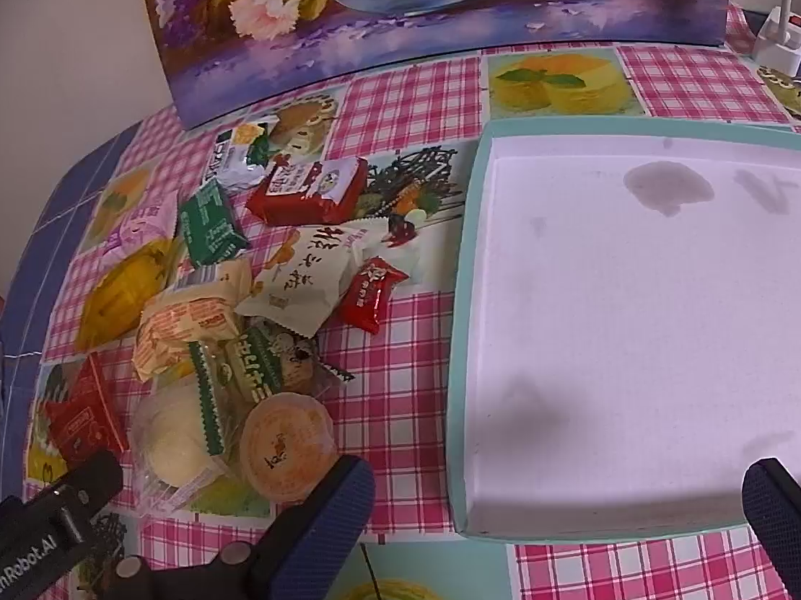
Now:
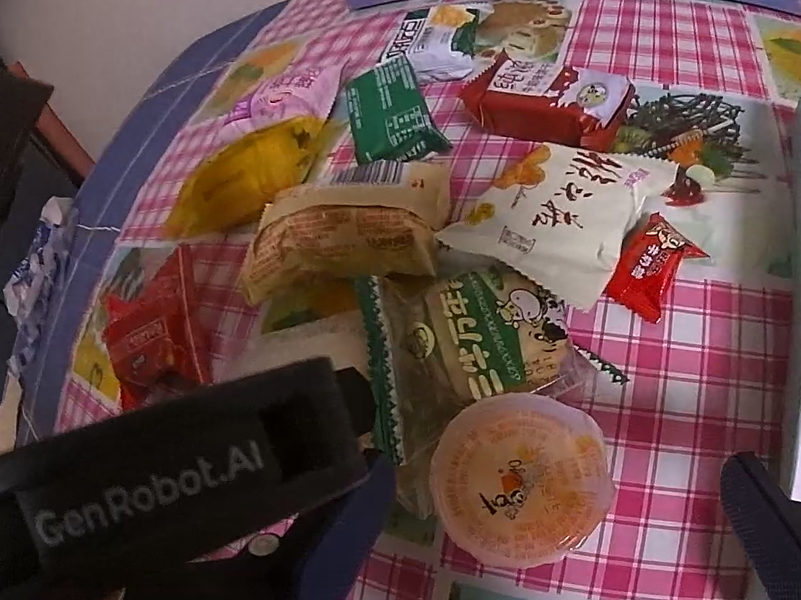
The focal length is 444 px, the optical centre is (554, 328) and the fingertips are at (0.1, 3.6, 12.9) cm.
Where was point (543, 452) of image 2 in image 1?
[292, 426]
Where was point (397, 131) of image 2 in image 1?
[213, 241]
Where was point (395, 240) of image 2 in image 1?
[214, 319]
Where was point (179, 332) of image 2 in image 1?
[101, 416]
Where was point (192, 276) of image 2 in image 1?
[102, 376]
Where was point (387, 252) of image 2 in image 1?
[213, 327]
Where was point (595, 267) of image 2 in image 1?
[321, 308]
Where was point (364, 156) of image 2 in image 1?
[196, 263]
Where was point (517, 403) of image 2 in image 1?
[276, 400]
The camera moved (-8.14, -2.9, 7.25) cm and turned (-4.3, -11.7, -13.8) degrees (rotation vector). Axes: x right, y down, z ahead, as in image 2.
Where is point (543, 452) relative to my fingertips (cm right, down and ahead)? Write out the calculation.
In image 1: (292, 426)
Lens distortion: too large to triangulate
Depth ≈ 11.7 cm
Right of the camera = (x - centre x) * depth / focal length = (543 - 554) * 11.7 / 444 = -0.3 cm
Down from the camera = (y - centre y) * depth / focal length = (452 - 328) * 11.7 / 444 = 3.3 cm
Offset = (right, down, depth) - fingertips = (-0.3, 3.3, 11.7) - (0.1, 3.6, 12.9) = (-0.4, -0.3, -1.2) cm
If I closed now, would that point be between the fingertips? yes
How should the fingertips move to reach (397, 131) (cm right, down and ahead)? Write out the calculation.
In image 1: (213, 241)
Lens distortion: too large to triangulate
Depth ≈ 19.2 cm
Right of the camera ≈ -7.6 cm
Down from the camera ≈ -9.6 cm
Offset = (right, down, depth) - fingertips = (-7.6, -9.6, 19.2) - (0.1, 3.6, 12.9) = (-7.7, -13.2, 6.3) cm
If I closed now, would that point be between the fingertips? no
